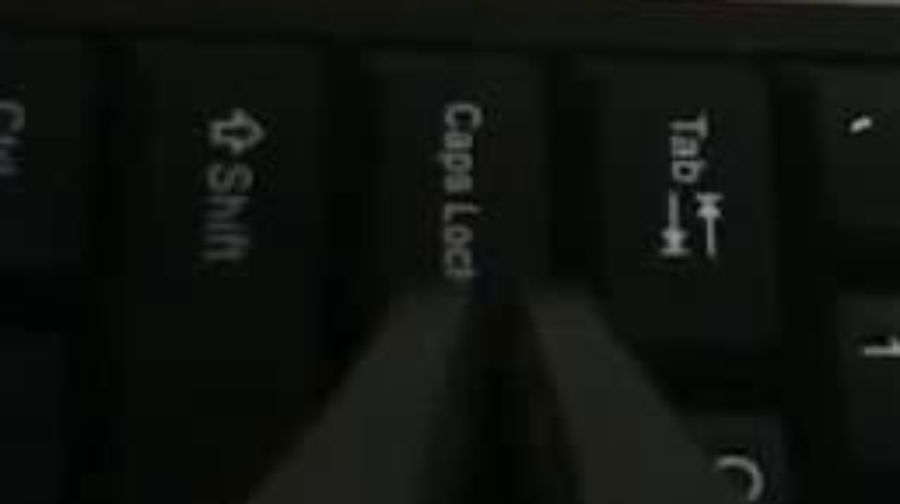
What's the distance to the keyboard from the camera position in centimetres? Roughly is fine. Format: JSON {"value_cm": 13}
